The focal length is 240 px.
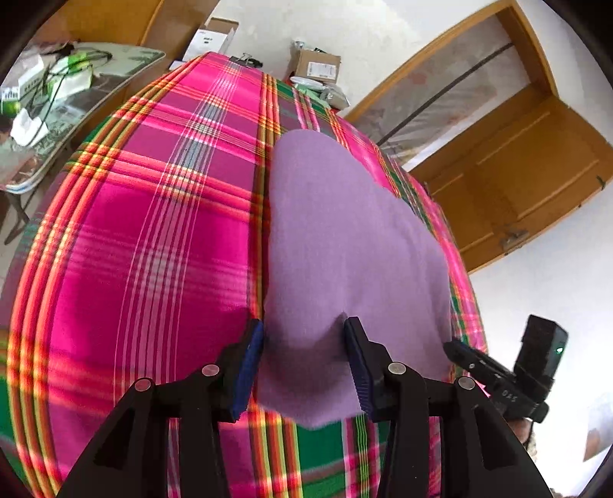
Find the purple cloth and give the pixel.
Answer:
(345, 249)

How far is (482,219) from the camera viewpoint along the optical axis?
107.9 cm

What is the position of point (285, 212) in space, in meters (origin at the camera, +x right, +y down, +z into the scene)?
(-0.011, -0.033, 0.153)

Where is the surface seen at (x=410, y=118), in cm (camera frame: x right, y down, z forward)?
(75.3, -101.7, 133.7)

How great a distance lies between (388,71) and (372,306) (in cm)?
128.7

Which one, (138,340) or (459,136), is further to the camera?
(459,136)

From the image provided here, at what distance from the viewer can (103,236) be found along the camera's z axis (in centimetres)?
10.5

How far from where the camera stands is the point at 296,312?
5.11 inches

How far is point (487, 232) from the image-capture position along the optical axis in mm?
1029

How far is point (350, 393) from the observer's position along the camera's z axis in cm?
12.7

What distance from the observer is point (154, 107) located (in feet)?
0.542

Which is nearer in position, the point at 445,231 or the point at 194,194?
the point at 194,194

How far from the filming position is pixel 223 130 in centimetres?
20.8

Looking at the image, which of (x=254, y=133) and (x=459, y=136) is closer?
(x=254, y=133)

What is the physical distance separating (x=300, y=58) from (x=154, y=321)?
1.135 m

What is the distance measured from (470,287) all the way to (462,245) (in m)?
0.835

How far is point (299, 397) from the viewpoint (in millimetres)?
118

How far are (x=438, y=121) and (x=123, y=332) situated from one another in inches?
76.32
